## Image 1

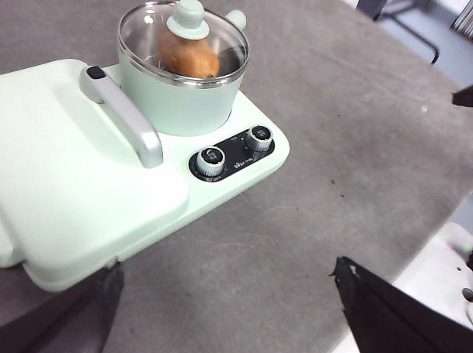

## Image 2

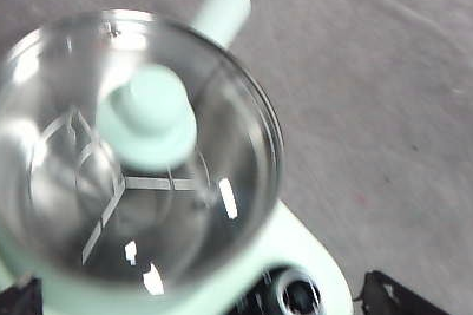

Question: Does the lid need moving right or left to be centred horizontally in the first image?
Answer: right

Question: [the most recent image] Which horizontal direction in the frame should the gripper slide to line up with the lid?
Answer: left

